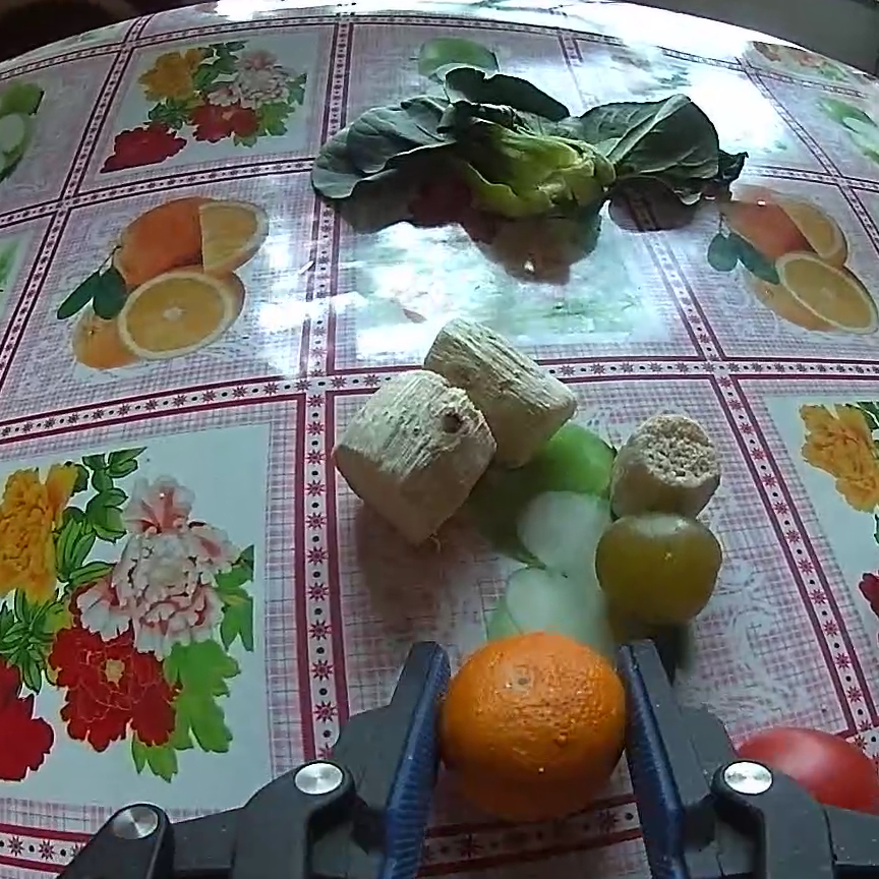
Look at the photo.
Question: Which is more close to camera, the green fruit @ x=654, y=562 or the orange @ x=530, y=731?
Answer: The orange.

